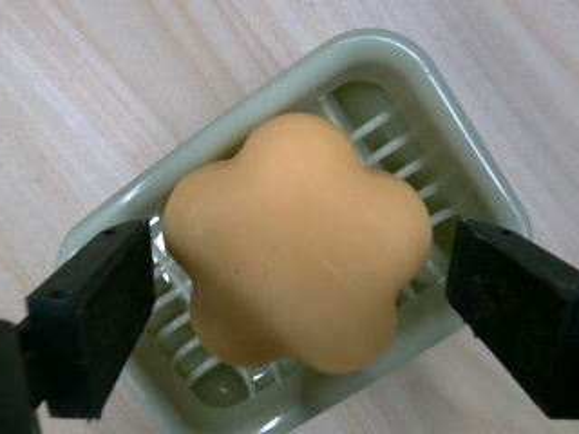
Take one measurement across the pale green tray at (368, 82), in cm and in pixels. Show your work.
Real size ≈ 8.6 cm
Edge pixels: (213, 121), (374, 379)
Size in pixels = √((374 − 213)² + (379 − 121)²) = 304 px
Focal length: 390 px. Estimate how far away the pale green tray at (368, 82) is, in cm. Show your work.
Depth = focal length × real size / size in pixels = 390 × 8.6 / 304 = 11.0 cm
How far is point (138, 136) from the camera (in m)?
0.14
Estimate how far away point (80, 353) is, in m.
0.06
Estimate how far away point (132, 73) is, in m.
0.14
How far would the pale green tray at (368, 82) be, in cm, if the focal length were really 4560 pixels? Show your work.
Depth = focal length × real size / size in pixels = 4560 × 8.6 / 304 = 129.0 cm
